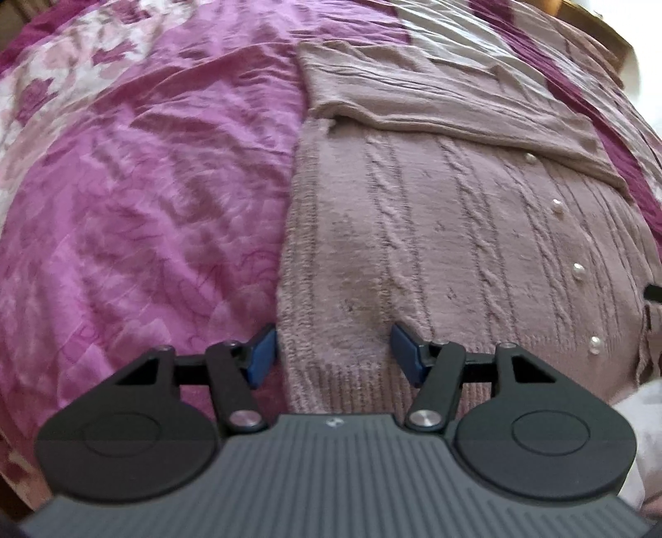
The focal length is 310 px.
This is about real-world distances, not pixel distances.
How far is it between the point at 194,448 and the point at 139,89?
0.375 m

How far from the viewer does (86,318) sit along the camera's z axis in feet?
0.446

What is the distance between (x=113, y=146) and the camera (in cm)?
21.6

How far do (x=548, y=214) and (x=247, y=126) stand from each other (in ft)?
0.903

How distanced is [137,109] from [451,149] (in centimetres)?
32.5

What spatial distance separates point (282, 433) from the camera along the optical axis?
0.055m

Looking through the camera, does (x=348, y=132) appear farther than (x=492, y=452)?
Yes

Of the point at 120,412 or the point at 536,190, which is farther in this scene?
the point at 536,190

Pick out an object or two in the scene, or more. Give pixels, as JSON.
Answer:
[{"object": "dusty-pink cable-knit cardigan", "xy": [455, 231]}]

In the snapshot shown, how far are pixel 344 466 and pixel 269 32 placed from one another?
1.576 ft

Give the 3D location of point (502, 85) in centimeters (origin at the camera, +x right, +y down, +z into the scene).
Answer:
(25.7, -25.9, 36.8)

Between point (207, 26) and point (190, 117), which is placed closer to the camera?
point (190, 117)

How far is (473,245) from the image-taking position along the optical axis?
0.200 meters

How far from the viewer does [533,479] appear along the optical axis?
3.5 cm

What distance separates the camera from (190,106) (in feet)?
0.832

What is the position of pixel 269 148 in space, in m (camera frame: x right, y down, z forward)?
(-0.049, -0.079, 0.217)

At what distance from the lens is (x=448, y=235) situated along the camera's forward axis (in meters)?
0.201

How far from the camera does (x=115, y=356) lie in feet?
0.433
